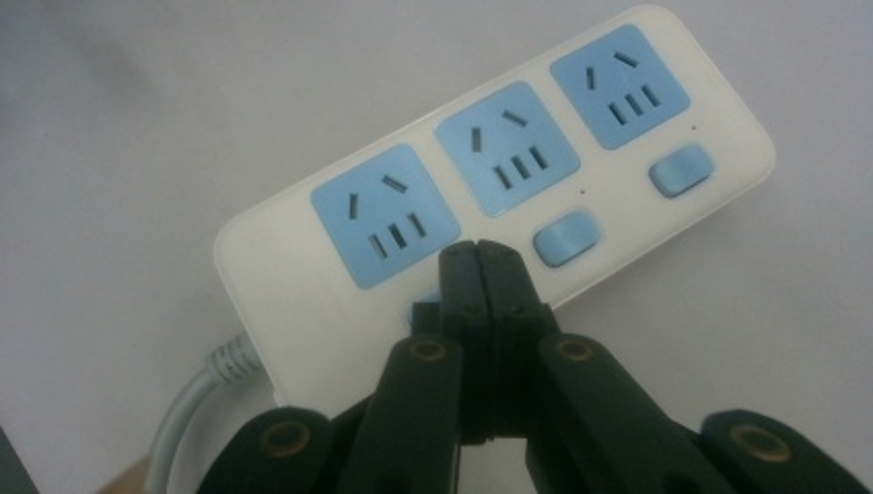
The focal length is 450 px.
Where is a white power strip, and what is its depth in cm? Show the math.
Position in the image: (585, 155)
Edges: (253, 336), (728, 86)
Size in the image = sqrt((728 - 253)^2 + (336 - 86)^2) = 537 px
Actual size: about 16.2 cm
Depth = focal length * actual size / size in the image = 450 * 16.2 / 537 = 13.6 cm
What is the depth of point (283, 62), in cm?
17.2
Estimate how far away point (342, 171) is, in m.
0.133
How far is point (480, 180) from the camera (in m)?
0.132
